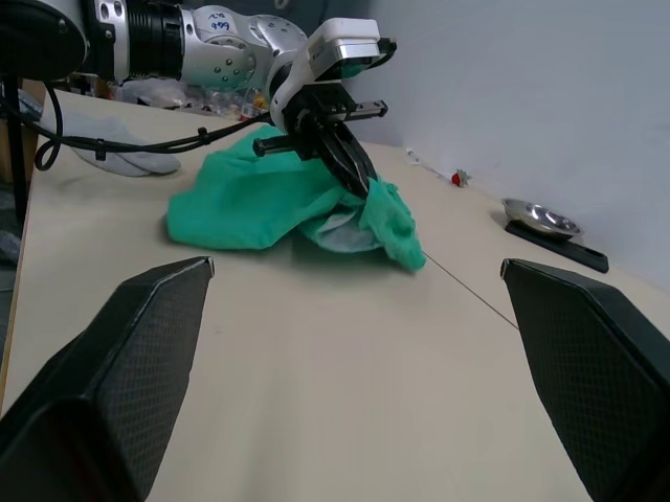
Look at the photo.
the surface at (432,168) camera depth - 0.939 m
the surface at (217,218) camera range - 0.364 m
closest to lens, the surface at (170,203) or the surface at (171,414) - the surface at (171,414)
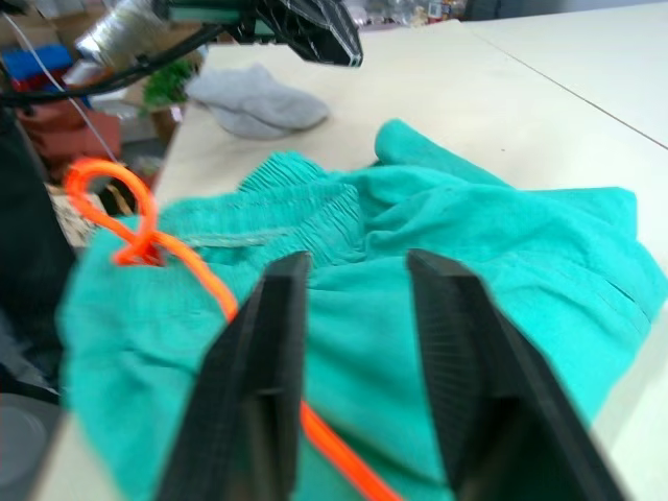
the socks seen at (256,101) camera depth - 0.426 m
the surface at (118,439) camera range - 0.134 m
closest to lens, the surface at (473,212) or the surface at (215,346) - the surface at (215,346)
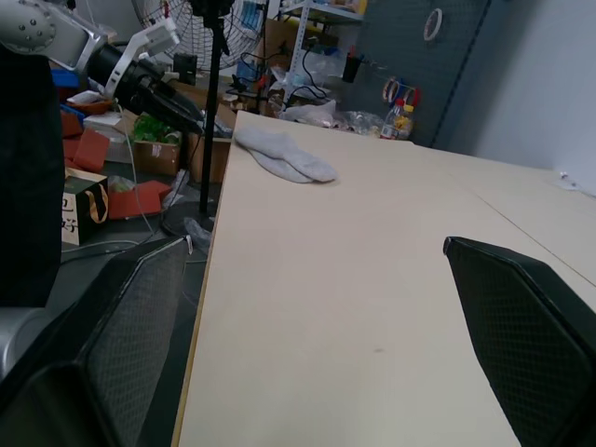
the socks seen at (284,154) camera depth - 0.525 m
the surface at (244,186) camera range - 0.426 m
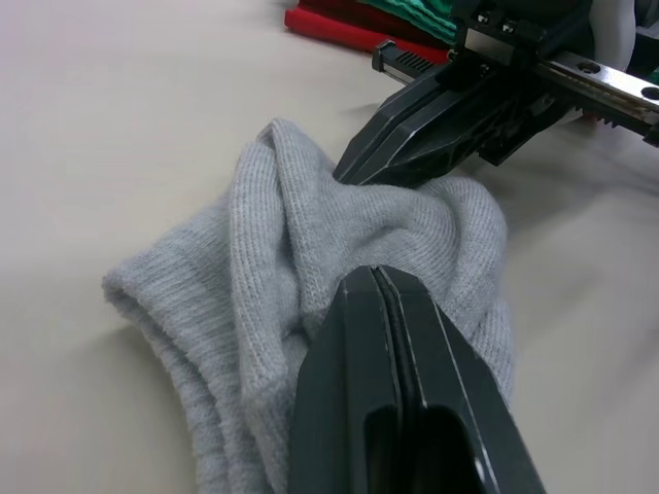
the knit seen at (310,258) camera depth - 0.098 m
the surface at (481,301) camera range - 0.101 m
